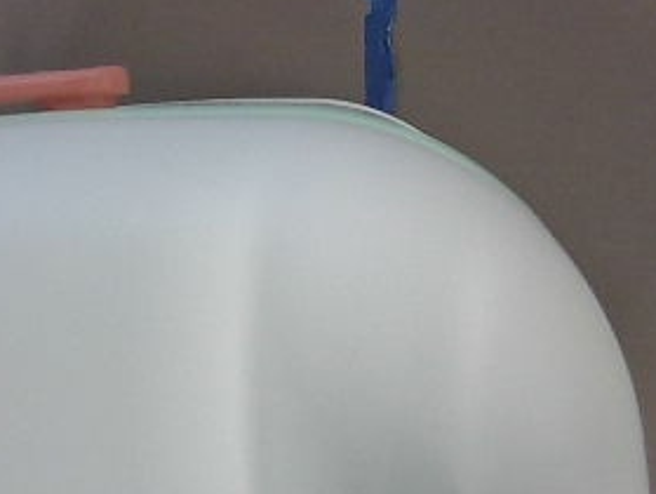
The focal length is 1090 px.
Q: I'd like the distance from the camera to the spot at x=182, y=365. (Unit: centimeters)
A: Around 18.0 cm.
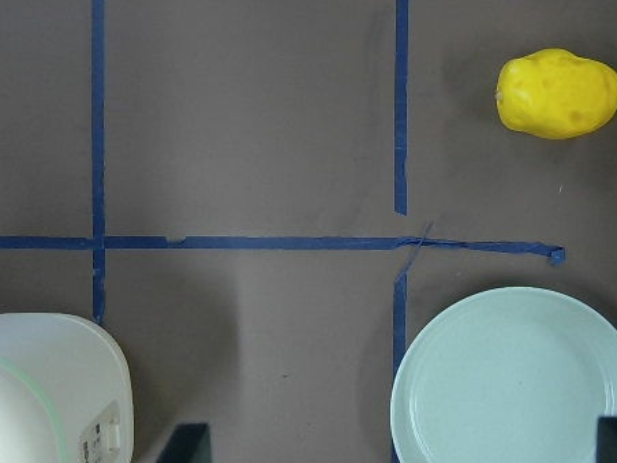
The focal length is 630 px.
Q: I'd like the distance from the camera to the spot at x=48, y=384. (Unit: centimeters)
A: Around 39.9 cm.
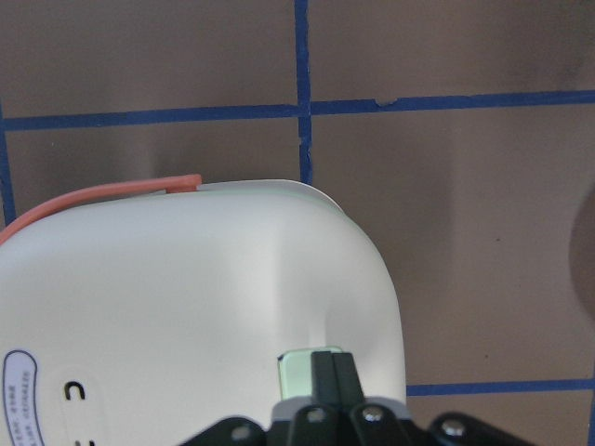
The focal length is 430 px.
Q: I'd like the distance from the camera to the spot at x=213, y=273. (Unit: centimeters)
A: Around 17.8 cm.
